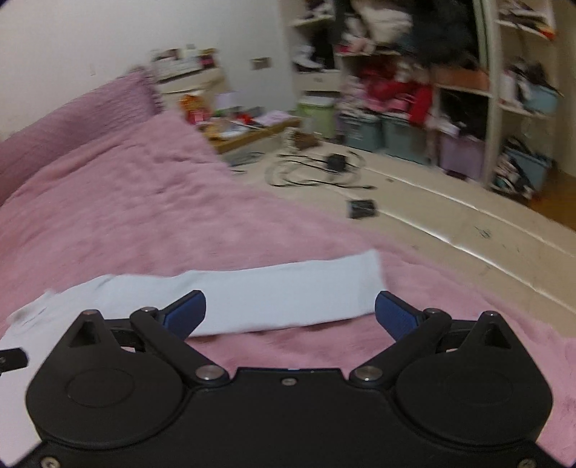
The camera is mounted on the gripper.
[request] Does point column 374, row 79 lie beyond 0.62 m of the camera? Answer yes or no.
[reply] yes
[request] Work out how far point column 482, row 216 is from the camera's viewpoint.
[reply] roughly 0.50 m
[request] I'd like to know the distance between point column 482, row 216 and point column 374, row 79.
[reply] roughly 1.45 m
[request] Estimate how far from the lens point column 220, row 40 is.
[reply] roughly 1.54 m
